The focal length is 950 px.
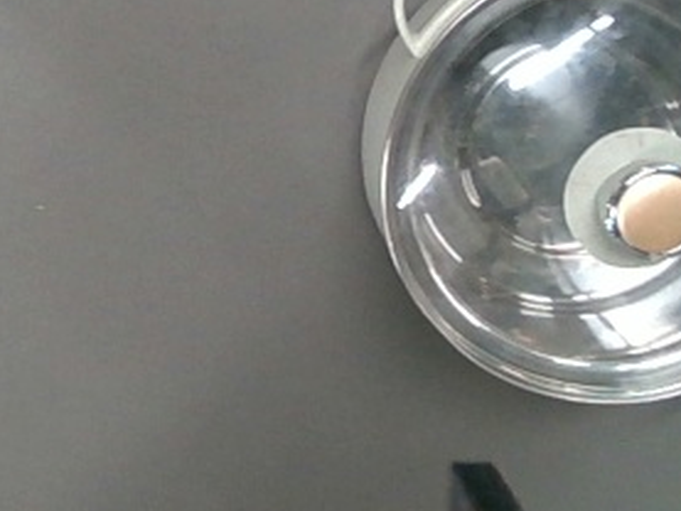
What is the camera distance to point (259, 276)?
65.2 cm

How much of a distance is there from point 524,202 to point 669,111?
10.0 cm

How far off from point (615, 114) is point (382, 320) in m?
0.202

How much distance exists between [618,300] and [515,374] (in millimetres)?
90

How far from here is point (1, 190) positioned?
0.626 meters

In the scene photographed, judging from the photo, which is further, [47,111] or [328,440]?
[328,440]

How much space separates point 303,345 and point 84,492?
0.646ft

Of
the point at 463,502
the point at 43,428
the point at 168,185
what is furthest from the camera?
the point at 43,428

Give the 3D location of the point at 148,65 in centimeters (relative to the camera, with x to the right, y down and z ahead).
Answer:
(-12.5, -12.5, 60.6)

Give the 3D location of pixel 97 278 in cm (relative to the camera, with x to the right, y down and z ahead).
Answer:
(-16.8, 1.6, 64.7)

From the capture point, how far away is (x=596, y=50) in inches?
23.07

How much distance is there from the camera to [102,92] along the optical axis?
610 mm

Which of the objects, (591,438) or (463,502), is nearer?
(463,502)

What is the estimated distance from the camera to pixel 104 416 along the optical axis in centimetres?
67.7

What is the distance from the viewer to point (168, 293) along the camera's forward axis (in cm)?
65.3

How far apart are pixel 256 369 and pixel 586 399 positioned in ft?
0.782

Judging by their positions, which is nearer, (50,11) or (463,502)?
(463,502)

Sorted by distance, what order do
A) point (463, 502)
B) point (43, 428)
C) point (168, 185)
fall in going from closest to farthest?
point (463, 502), point (168, 185), point (43, 428)

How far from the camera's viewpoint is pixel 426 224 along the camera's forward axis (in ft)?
1.827

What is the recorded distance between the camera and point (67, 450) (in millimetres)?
684

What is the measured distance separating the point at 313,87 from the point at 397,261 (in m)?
0.155

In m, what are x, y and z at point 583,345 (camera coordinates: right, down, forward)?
(0.132, 0.048, 0.555)

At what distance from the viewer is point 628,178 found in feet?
1.480
